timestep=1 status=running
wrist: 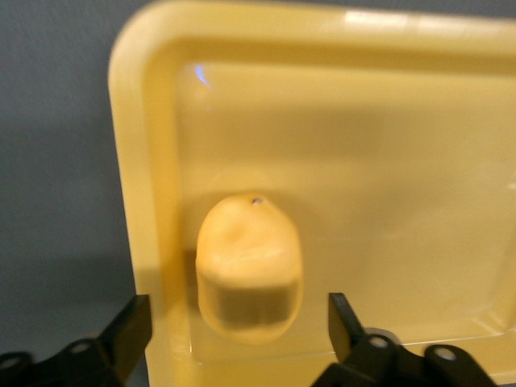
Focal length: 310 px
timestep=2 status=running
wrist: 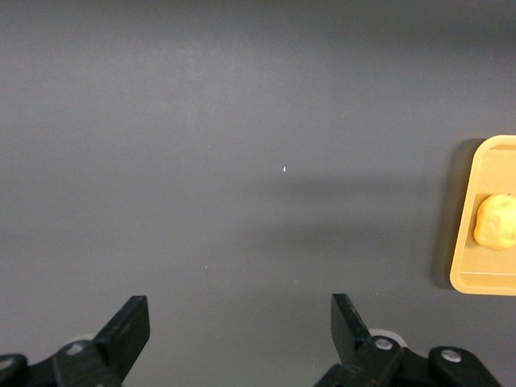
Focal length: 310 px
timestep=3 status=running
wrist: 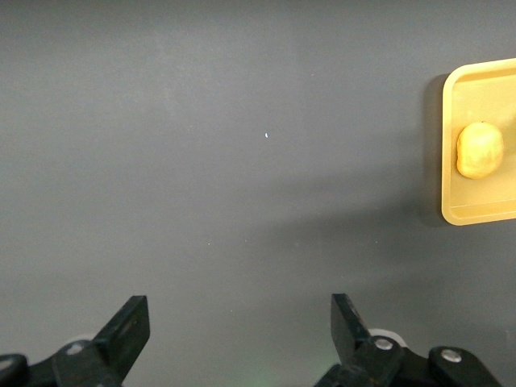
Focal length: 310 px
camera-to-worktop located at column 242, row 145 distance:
20.8 inches
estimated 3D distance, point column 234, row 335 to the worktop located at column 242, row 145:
14.7 inches
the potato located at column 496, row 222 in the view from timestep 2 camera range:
18.7 inches
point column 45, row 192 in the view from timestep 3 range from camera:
21.3 inches
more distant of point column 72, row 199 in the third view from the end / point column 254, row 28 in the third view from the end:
point column 72, row 199 in the third view from the end
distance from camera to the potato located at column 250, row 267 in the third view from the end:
6.5 inches
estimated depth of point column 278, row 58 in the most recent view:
19.5 inches
